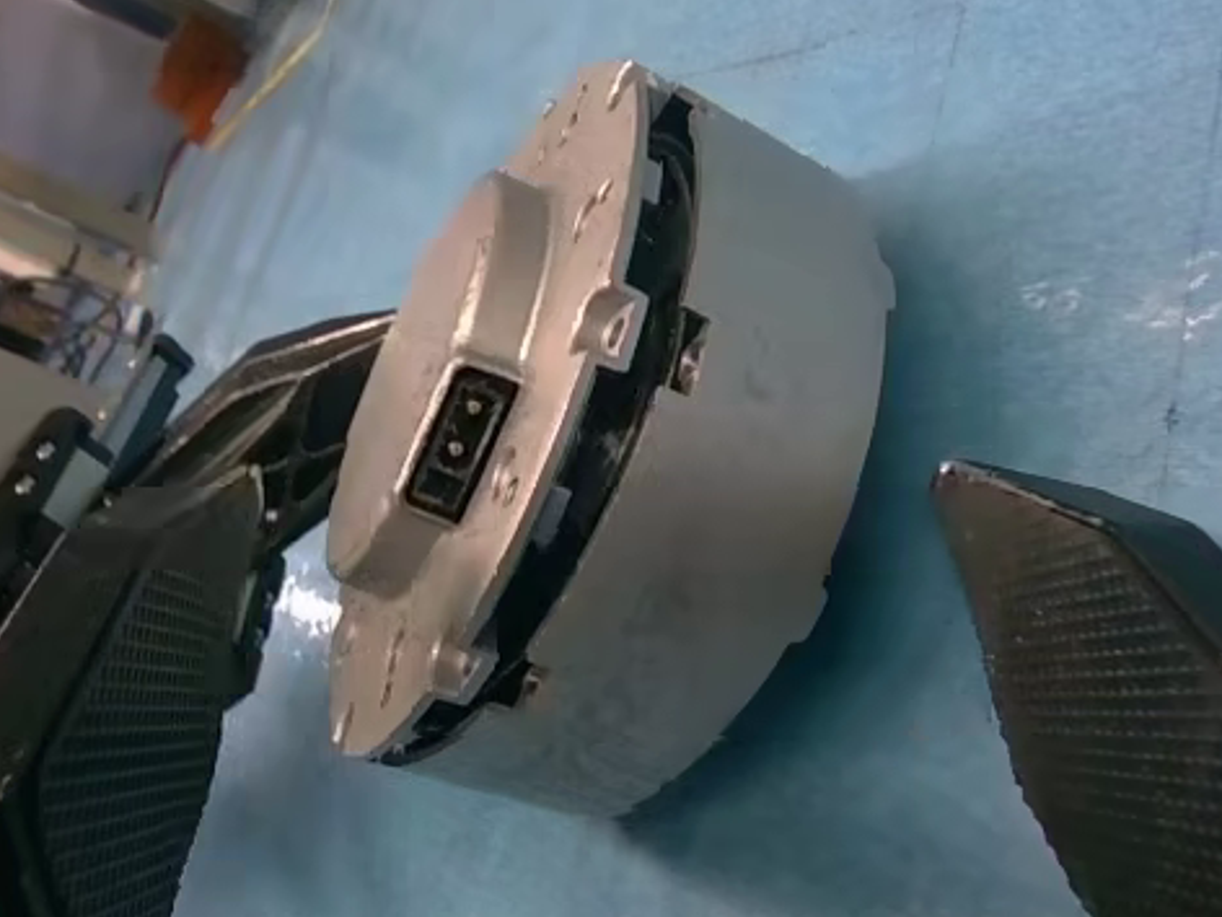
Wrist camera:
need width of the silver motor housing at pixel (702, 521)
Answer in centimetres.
6.4 cm.
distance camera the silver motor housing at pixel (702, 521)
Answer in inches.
4.1 in.
